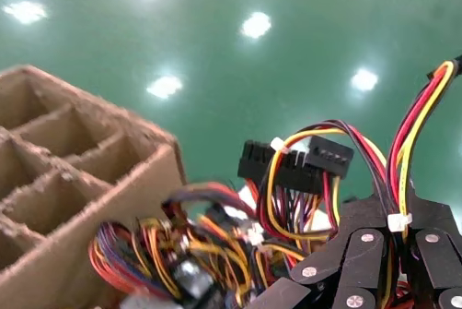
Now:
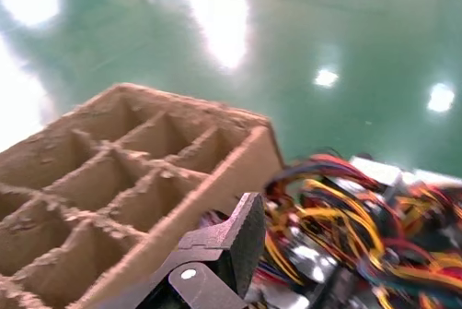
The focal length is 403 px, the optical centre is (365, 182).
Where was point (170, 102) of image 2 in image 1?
[78, 99]
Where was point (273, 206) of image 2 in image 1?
[168, 225]
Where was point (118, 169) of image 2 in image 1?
[14, 159]
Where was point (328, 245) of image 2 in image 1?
[208, 266]
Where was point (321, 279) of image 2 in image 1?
[197, 294]
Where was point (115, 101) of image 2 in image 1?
[16, 83]
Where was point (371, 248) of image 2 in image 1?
[241, 283]
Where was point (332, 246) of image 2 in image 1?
[212, 268]
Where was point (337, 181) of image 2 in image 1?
[226, 208]
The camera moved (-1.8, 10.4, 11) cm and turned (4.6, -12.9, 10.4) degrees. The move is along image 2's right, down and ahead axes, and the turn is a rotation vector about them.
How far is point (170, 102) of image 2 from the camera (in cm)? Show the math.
In image 1: (78, 99)
Lens distortion: small
With the camera's turn undone = (78, 99) rotated by (-4.6, 12.9, -10.4) degrees = (193, 179)
Disparity in y = 179 − 102 = 77 px
Pixels from centre = 179 − 182 = -3 px
Depth = (focal length × move down − pixels from centre × move ahead) / disparity = (403 × 10.4 − (-3) × 11) / 77 = (4191.2 − (-33)) / 77 = 4224.2 / 77 = 54.9 cm
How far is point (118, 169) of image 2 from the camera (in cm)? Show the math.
In image 1: (14, 159)
Lens distortion: too large to triangulate
Estimated depth ≈ 51.0 cm
